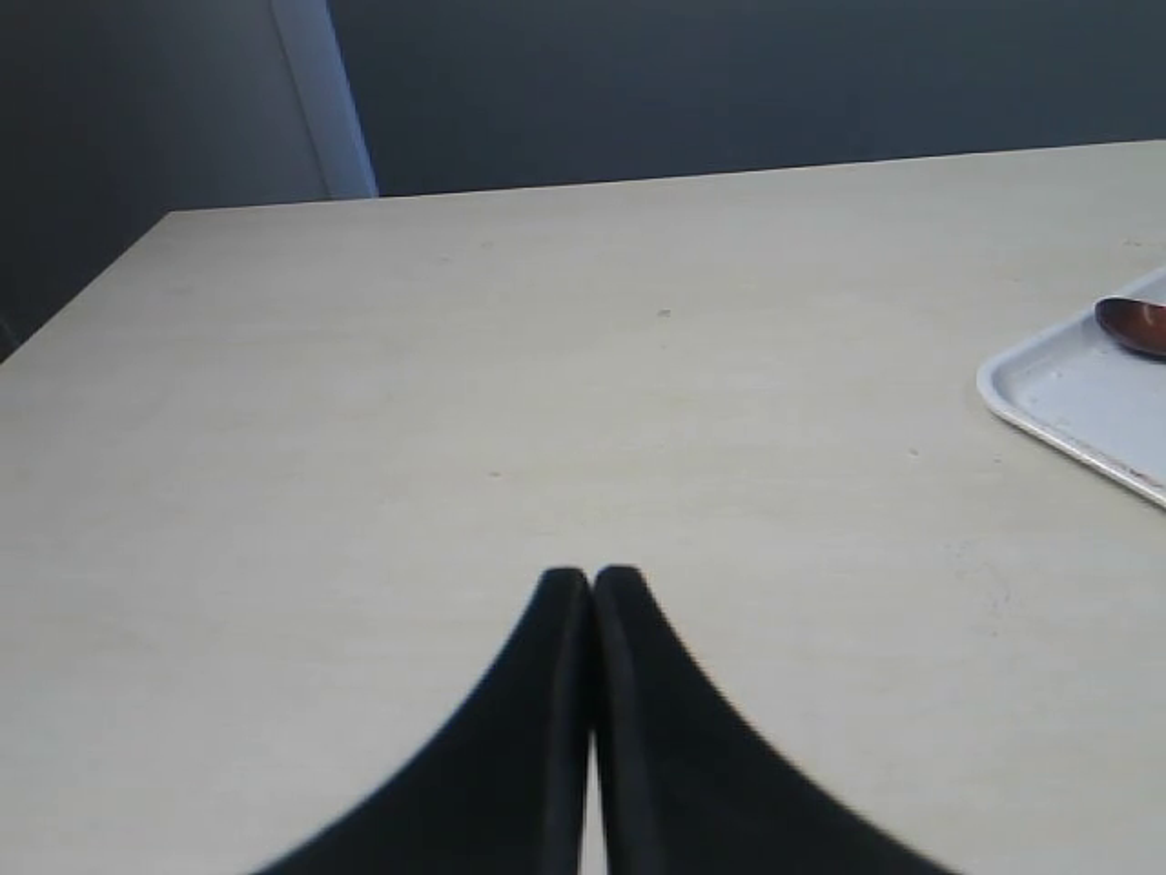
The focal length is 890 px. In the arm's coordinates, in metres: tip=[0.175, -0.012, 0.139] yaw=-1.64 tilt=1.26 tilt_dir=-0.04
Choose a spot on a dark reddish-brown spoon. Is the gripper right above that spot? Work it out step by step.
Dark reddish-brown spoon: pixel (1135, 323)
Spot straight below the gripper: below the image
Gap right in the image ≈ 0.252 m
Gap up in the image ≈ 0.293 m
Image right, in the arm's axes = (cos(yaw), sin(yaw)) = (cos(-1.64), sin(-1.64)) = (-0.069, -0.998)
Image up, in the arm's axes = (-sin(yaw), cos(yaw)) = (0.998, -0.069)
Move = gap right * image right + gap up * image up = 0.252 * (-0.069, -0.998) + 0.293 * (0.998, -0.069) = (0.275, -0.272) m
Target = tip + move = (0.175, -0.012) + (0.275, -0.272) = (0.450, -0.284) m
Distance to move = sqrt(0.275^2 + (-0.272)^2) = 0.387 m
Lined up (within 0.02 m)? 0.387 >= 0.02, so no
